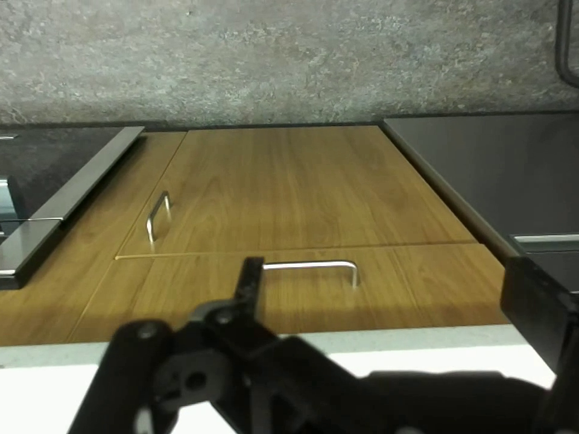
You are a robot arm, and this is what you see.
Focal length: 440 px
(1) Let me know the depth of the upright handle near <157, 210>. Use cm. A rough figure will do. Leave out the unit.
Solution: 59
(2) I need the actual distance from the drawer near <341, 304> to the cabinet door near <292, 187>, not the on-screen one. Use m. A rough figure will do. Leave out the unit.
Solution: 0.31
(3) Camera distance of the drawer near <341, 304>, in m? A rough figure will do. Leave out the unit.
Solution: 0.45
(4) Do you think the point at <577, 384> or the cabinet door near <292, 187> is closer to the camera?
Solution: point at <577, 384>
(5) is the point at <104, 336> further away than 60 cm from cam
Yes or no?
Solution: No
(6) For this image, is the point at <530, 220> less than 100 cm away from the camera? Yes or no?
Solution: Yes
